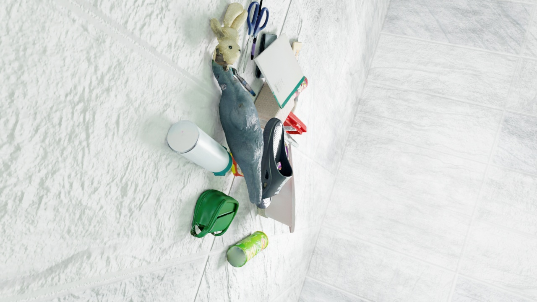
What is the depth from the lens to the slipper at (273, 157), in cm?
104.5
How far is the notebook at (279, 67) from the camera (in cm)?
106.0
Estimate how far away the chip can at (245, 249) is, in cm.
131.1
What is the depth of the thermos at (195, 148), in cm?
83.6
